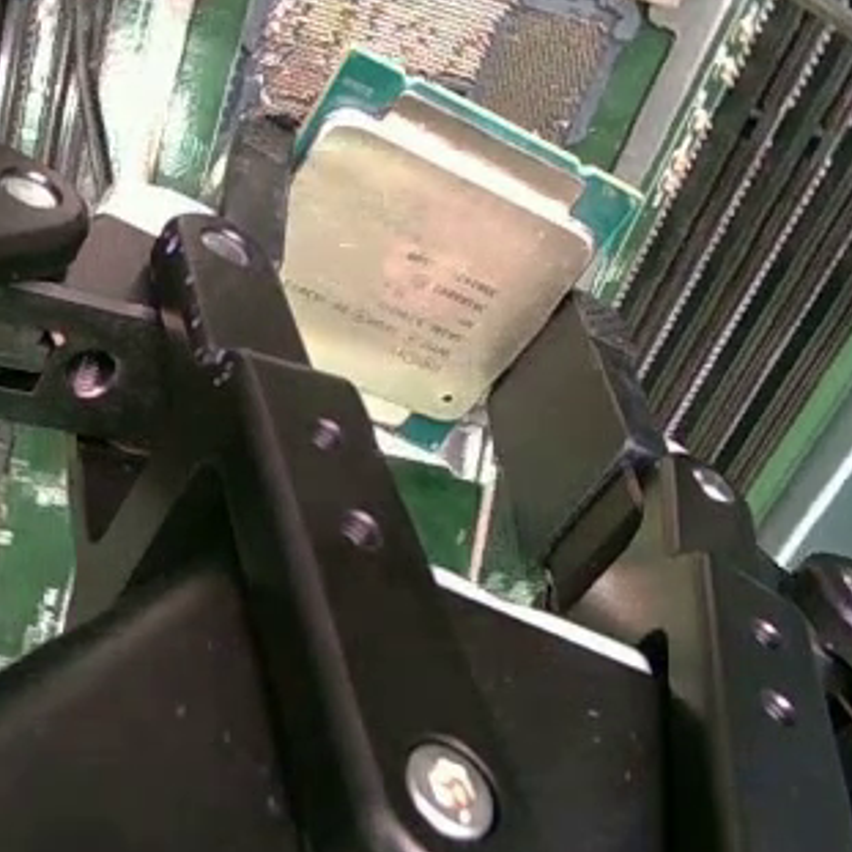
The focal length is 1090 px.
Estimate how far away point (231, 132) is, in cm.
15.8
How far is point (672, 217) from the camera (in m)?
0.167
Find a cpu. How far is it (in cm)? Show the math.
Location: (439, 256)
Opposite edges: (292, 182), (548, 320)
Apparent size = √((548 − 292)² + (320 − 182)²) = 291 px
Physical size ≈ 4.2 cm
Depth = focal length × physical size / apparent size = 1090 × 4.2 / 291 = 15.7 cm
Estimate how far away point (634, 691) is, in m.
0.090
